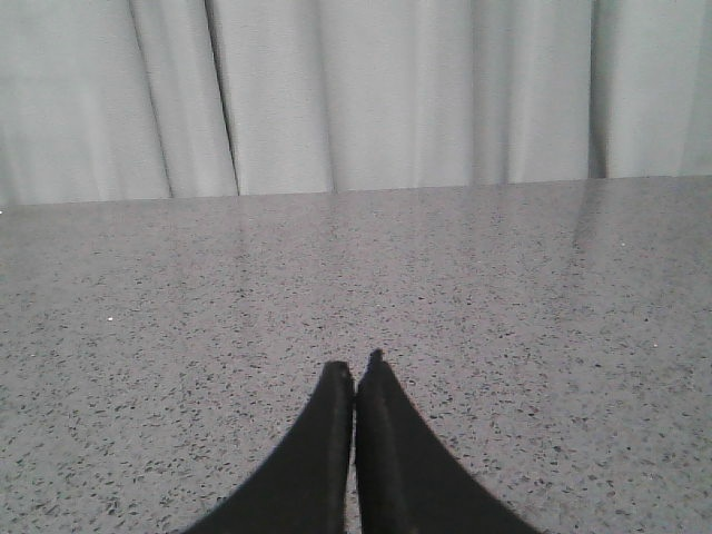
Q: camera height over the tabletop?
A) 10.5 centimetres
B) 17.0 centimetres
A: B
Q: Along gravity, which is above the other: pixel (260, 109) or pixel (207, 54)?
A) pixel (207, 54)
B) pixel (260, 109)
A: A
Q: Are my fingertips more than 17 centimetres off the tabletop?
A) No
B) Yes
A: A
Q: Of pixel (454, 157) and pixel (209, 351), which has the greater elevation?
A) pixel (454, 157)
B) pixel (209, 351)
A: A
